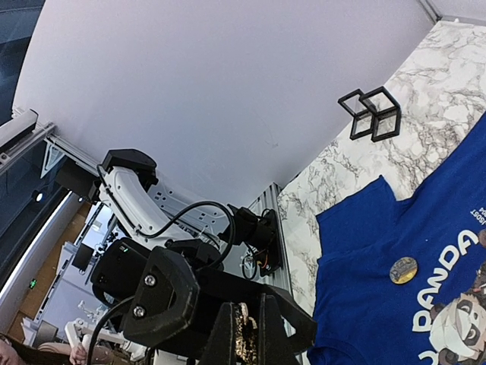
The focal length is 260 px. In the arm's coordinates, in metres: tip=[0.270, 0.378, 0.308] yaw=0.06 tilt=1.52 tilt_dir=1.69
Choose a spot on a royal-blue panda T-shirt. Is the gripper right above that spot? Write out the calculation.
Royal-blue panda T-shirt: at (426, 321)
Spot straight below the gripper: (436, 362)
Offset right in the image: about 0.008 m (as if seen from straight overhead; perspective puts the point's pixel left of the landing spot)
Offset up in the image: about 0.057 m
Image right, in the arm's axes = (cos(yaw), sin(yaw)) = (cos(0.06), sin(0.06)) = (0.998, 0.060)
Image up, in the arm's axes = (-sin(yaw), cos(yaw)) = (-0.060, 0.998)
Move = offset right * image right + offset up * image up = 0.008 * (0.998, 0.060) + 0.057 * (-0.060, 0.998) = (0.005, 0.057) m
New position = tip + move = (0.270, 0.378) + (0.005, 0.057) = (0.275, 0.435) m
Distance to move = sqrt(0.005^2 + 0.057^2) = 0.057 m
Lined up (within 0.02 m)? 0.057 >= 0.02, so no
